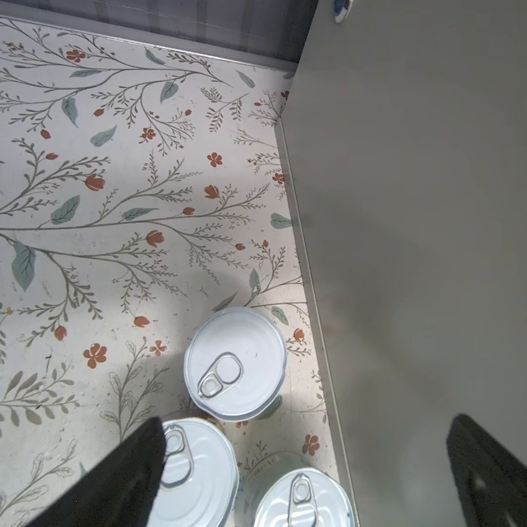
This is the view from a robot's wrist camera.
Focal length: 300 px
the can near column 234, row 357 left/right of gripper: left
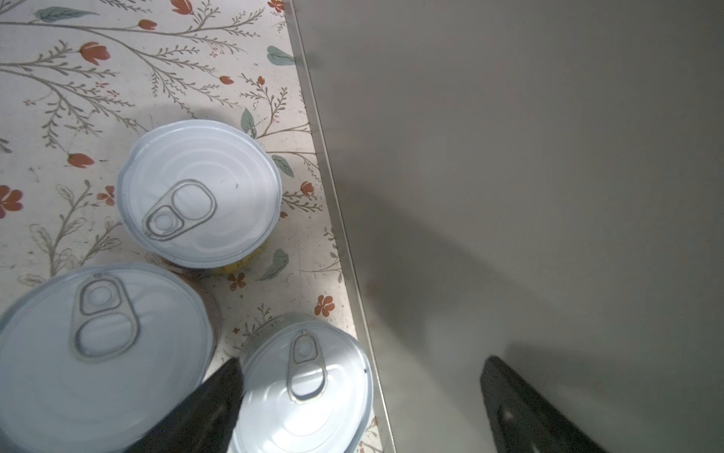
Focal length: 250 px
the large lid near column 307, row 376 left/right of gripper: left
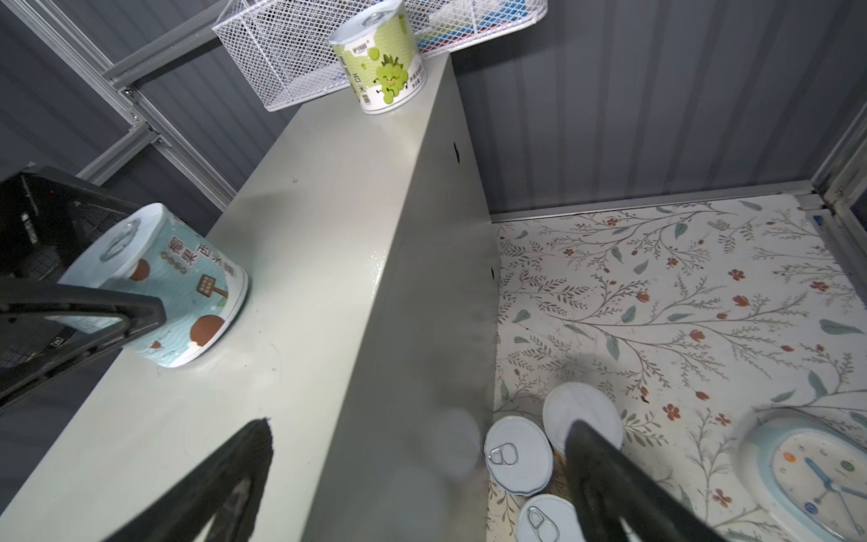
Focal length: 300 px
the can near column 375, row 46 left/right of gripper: left
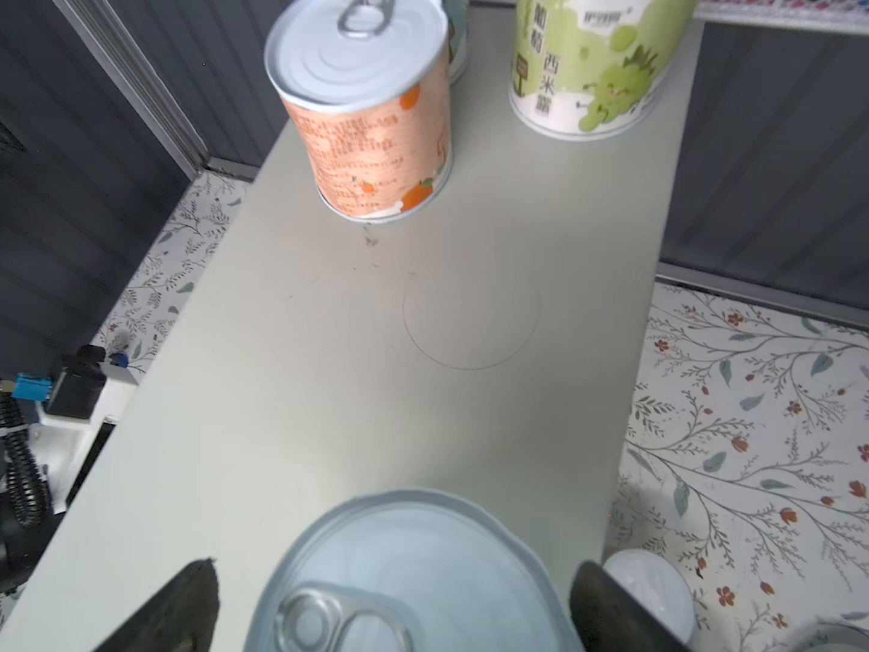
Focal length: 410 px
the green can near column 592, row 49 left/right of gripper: right
